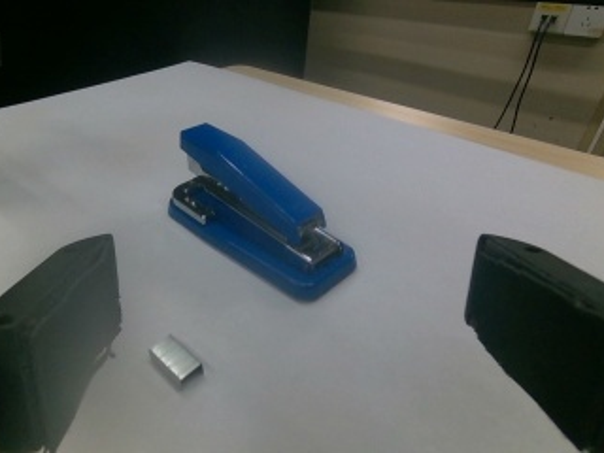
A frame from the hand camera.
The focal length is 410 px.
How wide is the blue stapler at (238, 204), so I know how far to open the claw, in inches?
Approx. 2.1 in.
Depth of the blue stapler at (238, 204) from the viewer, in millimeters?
Approx. 256 mm.
